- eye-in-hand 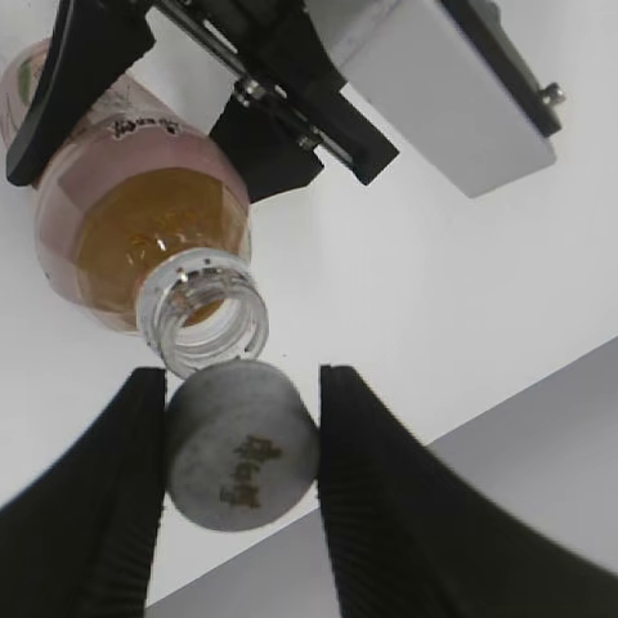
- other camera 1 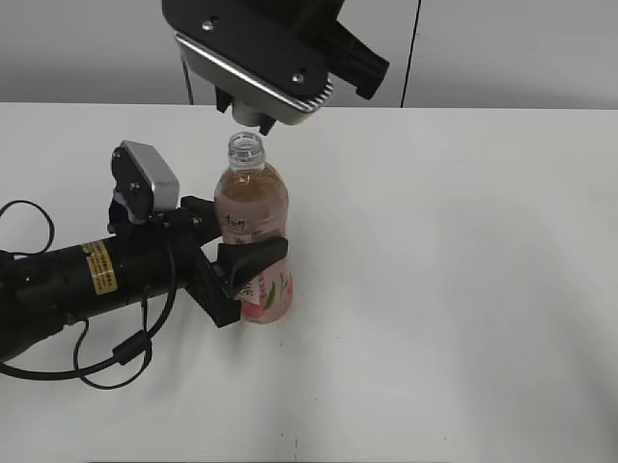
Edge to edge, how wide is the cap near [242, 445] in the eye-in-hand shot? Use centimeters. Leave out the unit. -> 2.7
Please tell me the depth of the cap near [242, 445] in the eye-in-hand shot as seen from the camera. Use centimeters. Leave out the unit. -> 10.9
